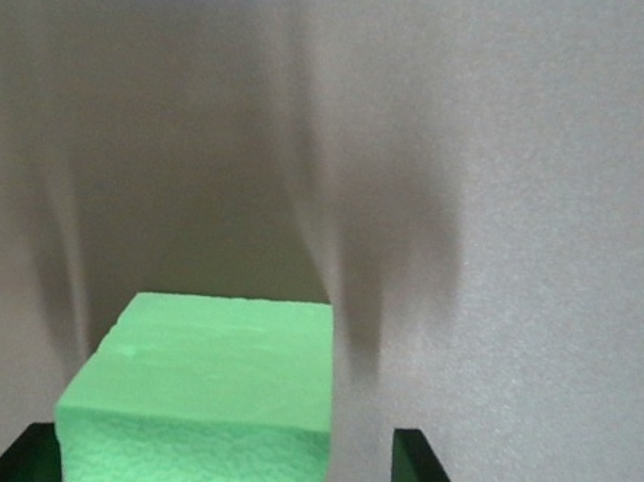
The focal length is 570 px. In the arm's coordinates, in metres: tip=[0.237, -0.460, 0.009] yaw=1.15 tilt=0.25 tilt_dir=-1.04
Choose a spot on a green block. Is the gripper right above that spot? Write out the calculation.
Green block: at (192, 426)
Spot straight below the gripper: (227, 457)
Error right in the image ≈ 0.003 m
Error up in the image ≈ 0.039 m
Image right, in the arm's axes = (cos(yaw), sin(yaw)) = (cos(1.15), sin(1.15)) = (0.408, 0.913)
Image up, in the arm's axes = (-sin(yaw), cos(yaw)) = (-0.913, 0.408)
Move = error right × image right + error up × image up = 0.003 × (0.408, 0.913) + 0.039 × (-0.913, 0.408) = (-0.034, 0.019) m
New position = tip + move = (0.237, -0.460) + (-0.034, 0.019) = (0.203, -0.441) m
Distance to move = √((-0.034)² + 0.019²) = 0.039 m
Lined up (within 0.02 m)? 0.039 ≥ 0.02, so no
